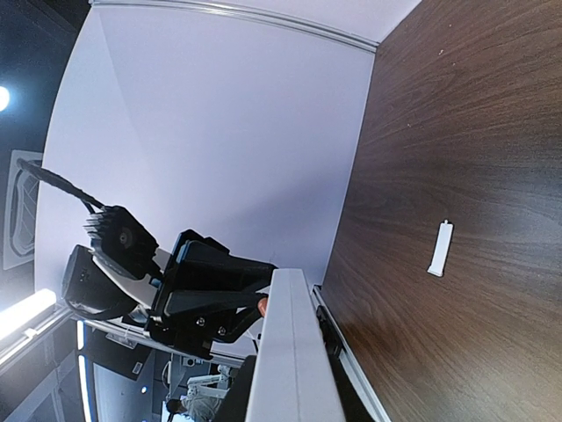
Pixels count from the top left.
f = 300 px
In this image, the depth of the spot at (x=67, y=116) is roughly 720 millimeters.
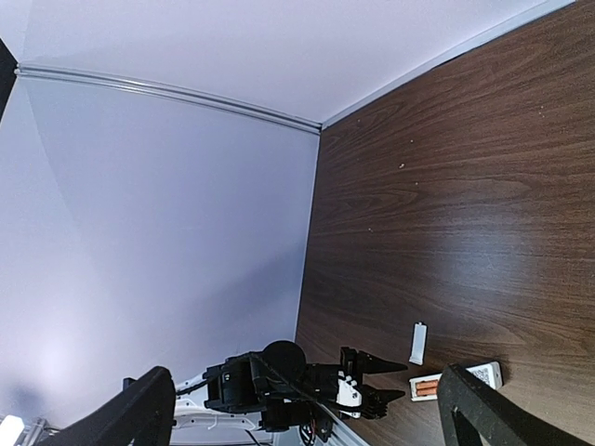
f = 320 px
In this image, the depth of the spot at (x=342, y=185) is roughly 733 millimeters.
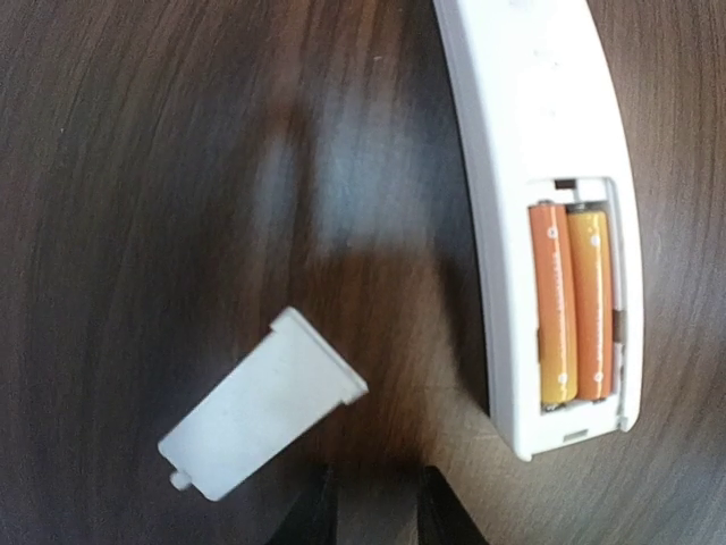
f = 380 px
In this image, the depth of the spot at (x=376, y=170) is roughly 89 millimeters.
